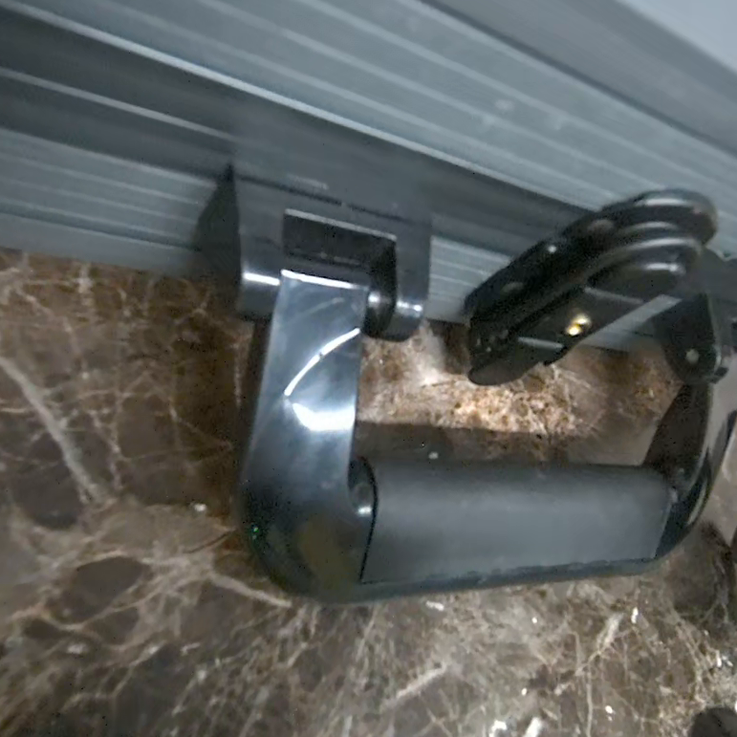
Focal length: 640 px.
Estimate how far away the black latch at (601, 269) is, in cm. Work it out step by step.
True size ≈ 5.6 cm
Opposite edges: (465, 348), (714, 205)
Apparent size = √((714 - 465)² + (348 - 205)²) = 287 px
Depth = focal length · true size / apparent size = 640 · 5.6 / 287 = 12.5 cm
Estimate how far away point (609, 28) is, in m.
0.081
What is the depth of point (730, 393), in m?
0.166
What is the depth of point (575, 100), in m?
0.092
